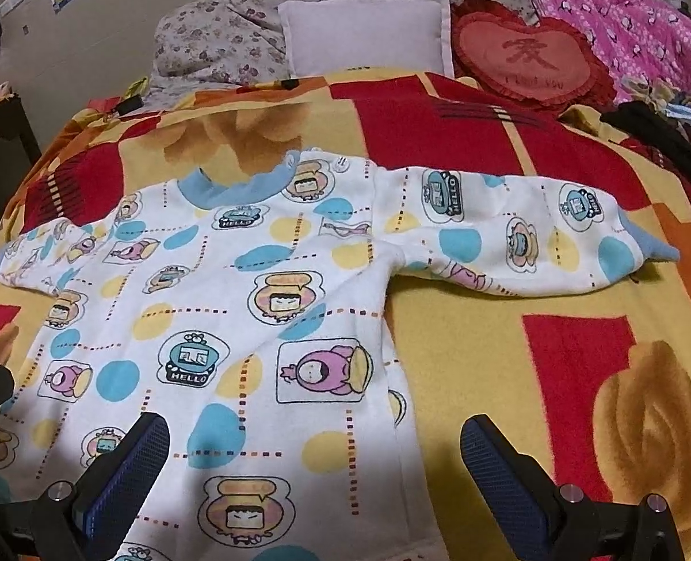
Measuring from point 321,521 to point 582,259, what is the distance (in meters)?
0.227

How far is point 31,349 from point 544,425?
323 millimetres

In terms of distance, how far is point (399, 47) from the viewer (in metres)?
0.645

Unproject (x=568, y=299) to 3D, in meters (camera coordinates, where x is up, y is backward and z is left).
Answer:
(-0.009, -0.197, -0.146)

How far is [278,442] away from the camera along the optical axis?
141mm

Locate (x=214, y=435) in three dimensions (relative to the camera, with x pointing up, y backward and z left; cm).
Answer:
(-6.9, -13.9, 5.8)

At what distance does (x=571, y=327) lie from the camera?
0.183m

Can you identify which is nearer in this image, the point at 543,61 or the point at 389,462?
the point at 389,462

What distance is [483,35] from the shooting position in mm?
648

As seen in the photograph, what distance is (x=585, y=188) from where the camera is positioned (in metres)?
0.225

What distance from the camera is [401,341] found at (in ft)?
0.609

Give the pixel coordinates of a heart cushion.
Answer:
(529,56)

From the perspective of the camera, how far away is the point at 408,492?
0.402 feet

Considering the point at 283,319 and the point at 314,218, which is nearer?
the point at 283,319

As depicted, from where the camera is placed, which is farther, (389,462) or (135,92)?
(135,92)

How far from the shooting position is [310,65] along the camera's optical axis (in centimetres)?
66.4

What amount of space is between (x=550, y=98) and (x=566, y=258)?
2.050 ft

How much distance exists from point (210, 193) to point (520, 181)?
9.73 inches
